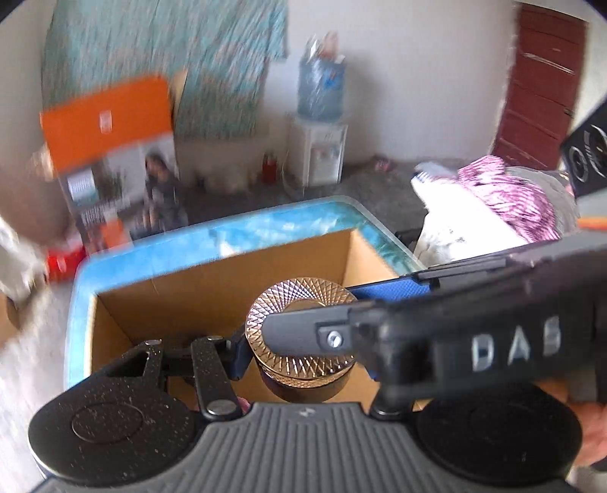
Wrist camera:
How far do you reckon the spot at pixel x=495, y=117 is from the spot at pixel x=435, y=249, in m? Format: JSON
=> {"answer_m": 2.667}
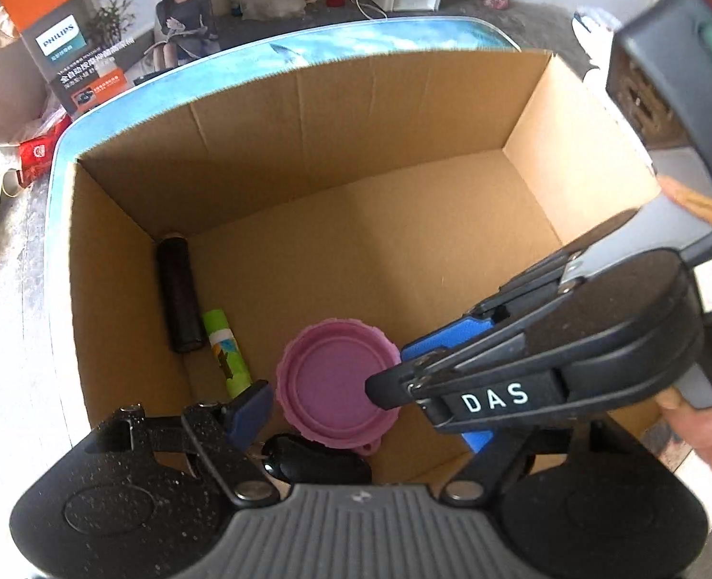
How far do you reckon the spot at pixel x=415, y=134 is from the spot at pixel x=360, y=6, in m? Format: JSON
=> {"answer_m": 1.407}
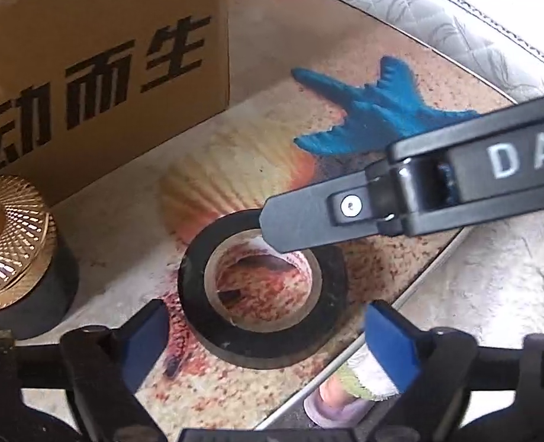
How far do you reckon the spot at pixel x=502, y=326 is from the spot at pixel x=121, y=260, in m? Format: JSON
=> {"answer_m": 0.195}
